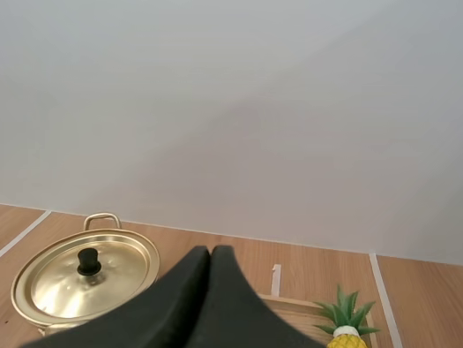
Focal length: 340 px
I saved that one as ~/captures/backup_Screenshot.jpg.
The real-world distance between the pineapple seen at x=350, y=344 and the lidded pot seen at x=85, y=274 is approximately 32 centimetres.
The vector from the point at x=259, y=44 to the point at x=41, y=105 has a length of 38 centimetres.
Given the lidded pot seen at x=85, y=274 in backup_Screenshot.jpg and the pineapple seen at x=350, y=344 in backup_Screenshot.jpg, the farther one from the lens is the lidded pot.
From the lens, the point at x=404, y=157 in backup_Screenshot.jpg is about 51 centimetres away.
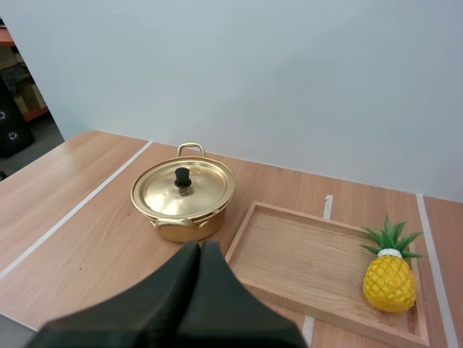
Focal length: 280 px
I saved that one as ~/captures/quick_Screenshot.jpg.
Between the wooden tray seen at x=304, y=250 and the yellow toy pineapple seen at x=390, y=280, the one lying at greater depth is the wooden tray.
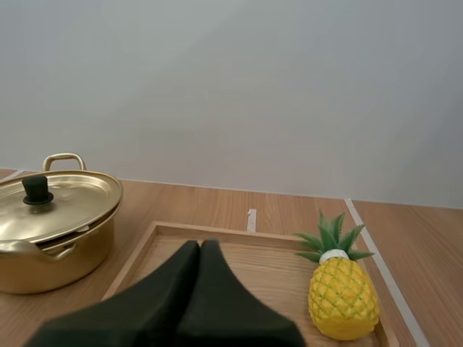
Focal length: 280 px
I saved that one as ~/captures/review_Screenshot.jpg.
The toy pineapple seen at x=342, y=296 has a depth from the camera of 23 centimetres.
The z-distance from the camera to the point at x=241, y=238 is 36 centimetres.
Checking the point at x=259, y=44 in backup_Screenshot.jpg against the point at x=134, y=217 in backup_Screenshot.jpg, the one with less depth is the point at x=259, y=44 in backup_Screenshot.jpg.
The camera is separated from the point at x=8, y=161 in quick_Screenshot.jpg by 189 centimetres.
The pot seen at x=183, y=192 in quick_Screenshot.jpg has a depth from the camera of 45 centimetres.
